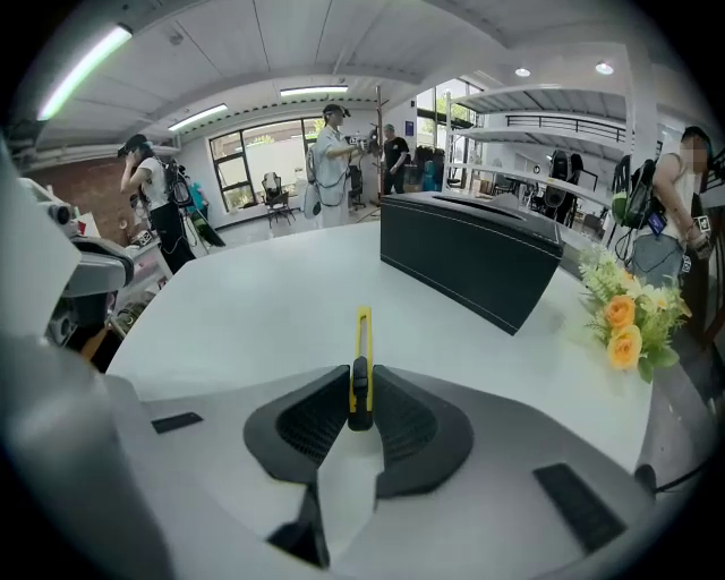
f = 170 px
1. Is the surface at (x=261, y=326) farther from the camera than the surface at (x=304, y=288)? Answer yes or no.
No
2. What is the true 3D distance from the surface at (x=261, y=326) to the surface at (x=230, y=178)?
The distance of the surface at (x=261, y=326) from the surface at (x=230, y=178) is about 19.4 feet.
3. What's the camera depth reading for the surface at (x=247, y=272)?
The camera sees the surface at (x=247, y=272) at a depth of 0.9 feet.
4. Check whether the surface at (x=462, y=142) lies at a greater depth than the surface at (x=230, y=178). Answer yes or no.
Yes
